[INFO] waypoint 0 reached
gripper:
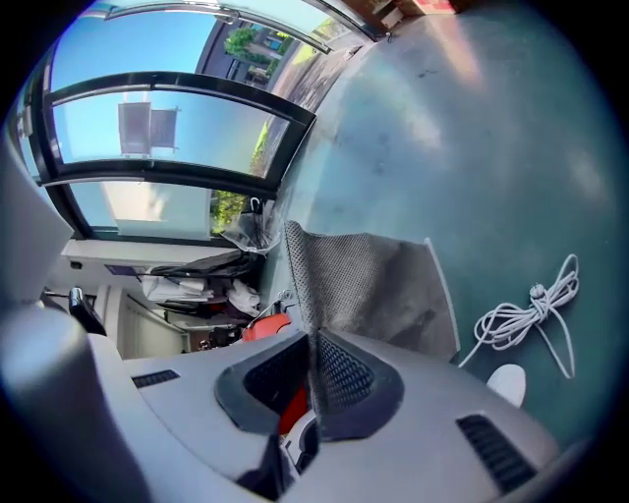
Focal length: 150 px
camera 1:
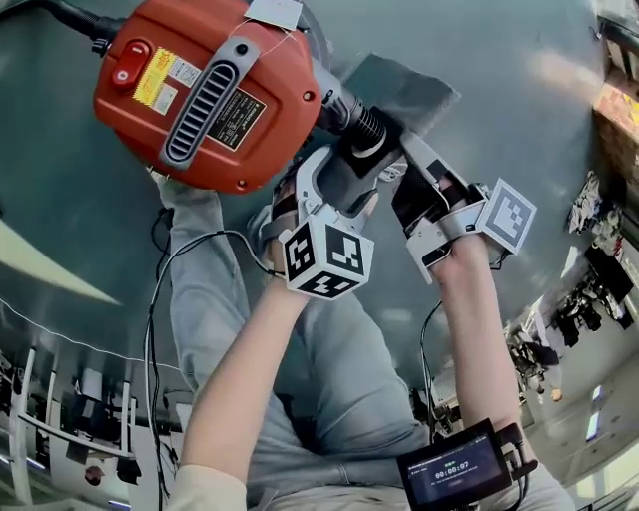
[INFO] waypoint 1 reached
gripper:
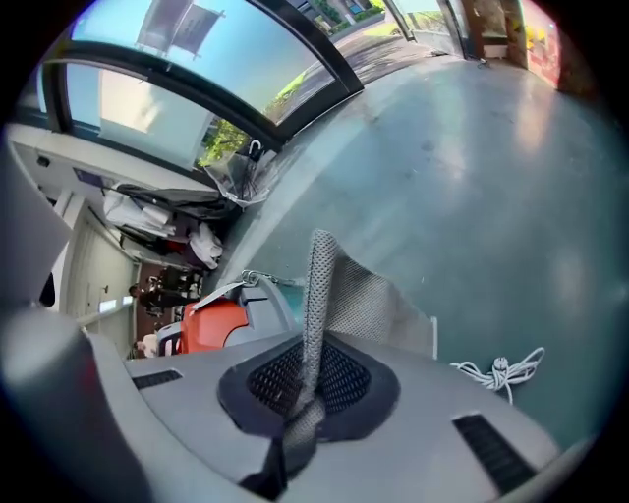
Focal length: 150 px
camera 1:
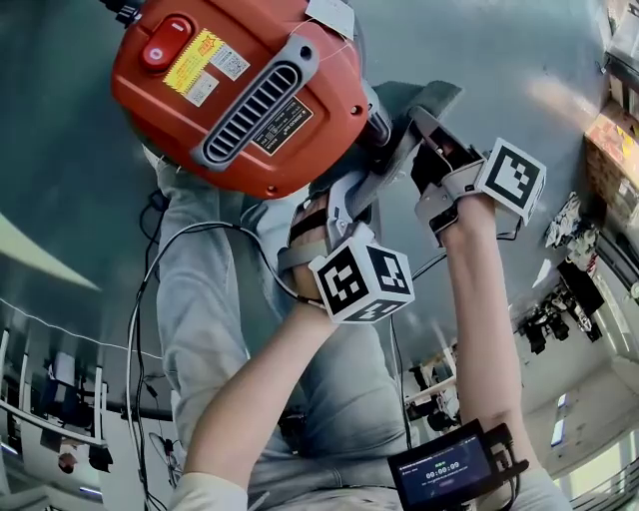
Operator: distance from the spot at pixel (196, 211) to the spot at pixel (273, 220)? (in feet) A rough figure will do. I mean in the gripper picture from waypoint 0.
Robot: 3 ft
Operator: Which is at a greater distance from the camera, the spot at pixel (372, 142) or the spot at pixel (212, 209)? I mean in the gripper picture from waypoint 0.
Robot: the spot at pixel (212, 209)
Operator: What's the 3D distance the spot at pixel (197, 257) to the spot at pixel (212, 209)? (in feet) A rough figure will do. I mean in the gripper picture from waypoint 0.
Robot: 2 ft
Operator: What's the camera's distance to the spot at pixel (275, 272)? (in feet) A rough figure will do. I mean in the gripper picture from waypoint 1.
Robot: 3 ft
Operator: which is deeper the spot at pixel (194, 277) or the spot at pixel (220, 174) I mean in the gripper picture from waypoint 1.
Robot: the spot at pixel (194, 277)
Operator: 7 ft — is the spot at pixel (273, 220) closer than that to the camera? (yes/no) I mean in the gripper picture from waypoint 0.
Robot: yes
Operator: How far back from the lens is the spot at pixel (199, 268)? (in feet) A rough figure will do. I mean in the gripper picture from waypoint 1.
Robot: 5 ft
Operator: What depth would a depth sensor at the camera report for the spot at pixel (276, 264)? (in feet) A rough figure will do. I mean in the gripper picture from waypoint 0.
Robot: 4 ft
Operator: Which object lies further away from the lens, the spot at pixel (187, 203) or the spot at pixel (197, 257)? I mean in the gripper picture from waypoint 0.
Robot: the spot at pixel (197, 257)
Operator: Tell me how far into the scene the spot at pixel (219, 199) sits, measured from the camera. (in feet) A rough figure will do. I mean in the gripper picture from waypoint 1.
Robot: 4 ft
